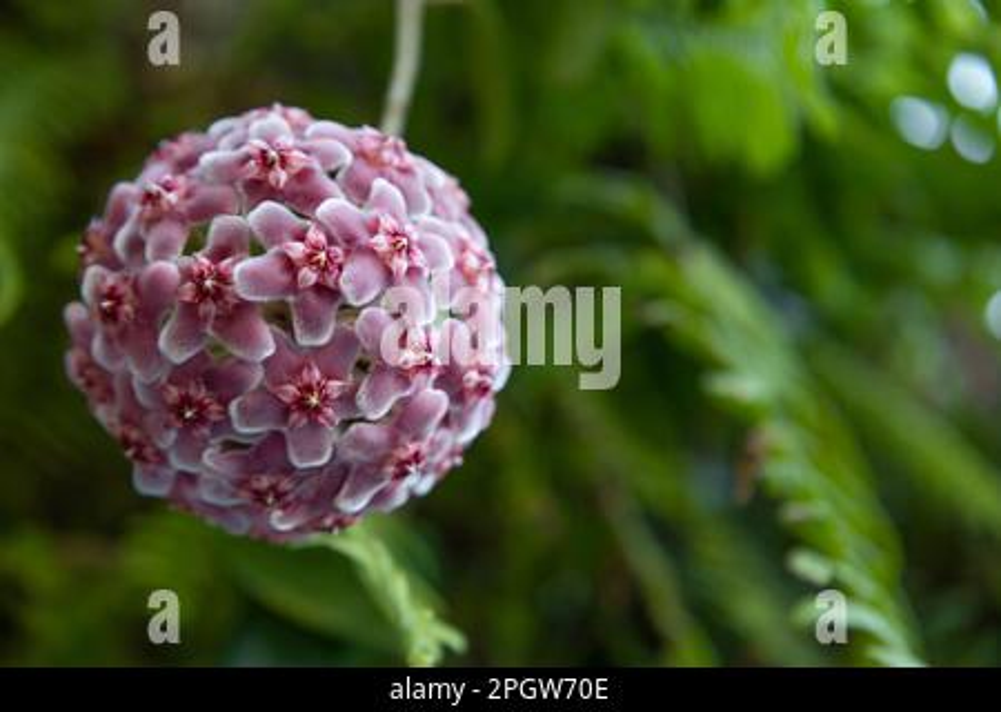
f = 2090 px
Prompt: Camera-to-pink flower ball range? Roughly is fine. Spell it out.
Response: Thirty-three centimetres.

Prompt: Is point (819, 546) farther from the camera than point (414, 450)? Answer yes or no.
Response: Yes.

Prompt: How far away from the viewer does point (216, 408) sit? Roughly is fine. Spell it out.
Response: Thirty-three centimetres.

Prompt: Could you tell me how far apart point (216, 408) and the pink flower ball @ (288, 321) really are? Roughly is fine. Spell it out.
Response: Two centimetres.

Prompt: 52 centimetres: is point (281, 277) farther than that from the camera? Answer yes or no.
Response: No.

